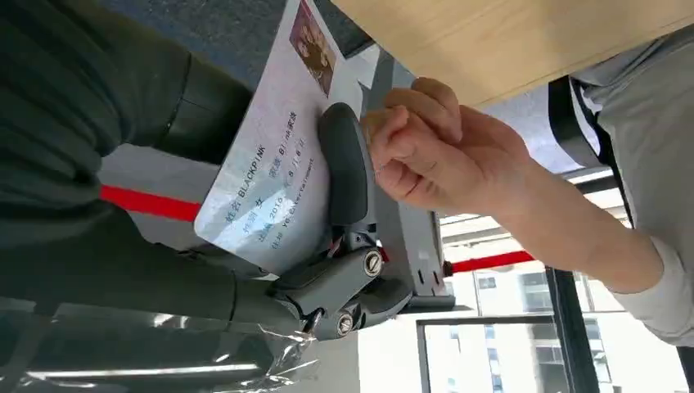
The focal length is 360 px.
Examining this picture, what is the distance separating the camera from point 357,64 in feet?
4.782

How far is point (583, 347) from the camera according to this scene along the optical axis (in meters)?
2.660

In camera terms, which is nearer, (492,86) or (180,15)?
(492,86)

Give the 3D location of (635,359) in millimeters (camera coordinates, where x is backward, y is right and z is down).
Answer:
(-2570, 2111, 1177)

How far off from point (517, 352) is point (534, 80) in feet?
10.946

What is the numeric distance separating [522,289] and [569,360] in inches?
28.03

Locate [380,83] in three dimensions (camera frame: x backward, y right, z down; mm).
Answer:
(-1347, 127, -440)

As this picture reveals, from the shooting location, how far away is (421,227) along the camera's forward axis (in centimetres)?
126.1

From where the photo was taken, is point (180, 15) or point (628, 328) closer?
point (180, 15)

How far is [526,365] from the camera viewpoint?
3078 mm

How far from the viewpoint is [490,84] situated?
47.1cm

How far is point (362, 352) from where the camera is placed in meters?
2.930

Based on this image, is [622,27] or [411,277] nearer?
[622,27]

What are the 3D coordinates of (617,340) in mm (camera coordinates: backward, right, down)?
(-2664, 2053, 1072)

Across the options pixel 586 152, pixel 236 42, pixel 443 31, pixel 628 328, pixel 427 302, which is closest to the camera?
pixel 443 31

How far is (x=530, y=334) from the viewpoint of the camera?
122.69 inches

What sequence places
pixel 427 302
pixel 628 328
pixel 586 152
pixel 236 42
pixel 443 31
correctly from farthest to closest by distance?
pixel 628 328, pixel 236 42, pixel 427 302, pixel 586 152, pixel 443 31

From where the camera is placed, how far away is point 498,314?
330.3cm

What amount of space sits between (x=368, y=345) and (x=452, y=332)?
1044 millimetres

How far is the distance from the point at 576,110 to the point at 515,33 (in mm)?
561

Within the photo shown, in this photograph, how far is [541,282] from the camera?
124.69 inches

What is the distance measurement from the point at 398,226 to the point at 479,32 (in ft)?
2.706

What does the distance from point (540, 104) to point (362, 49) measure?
1110mm
